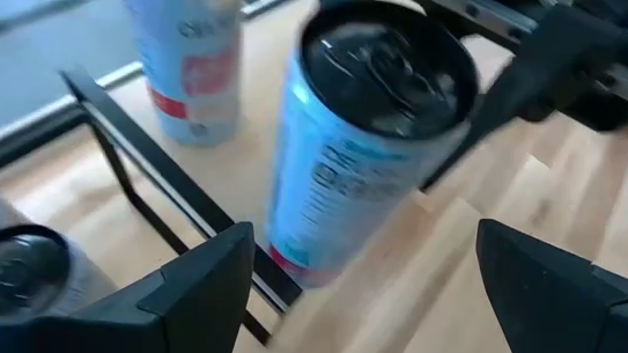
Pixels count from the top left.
depth reading for point (221, 248) (cm) = 8.6
camera depth of point (245, 287) (cm) = 9.7
Euclidean point (221, 248)–point (146, 192) (cm) = 33.9
point (115, 119) distance to camera (cm) = 22.1
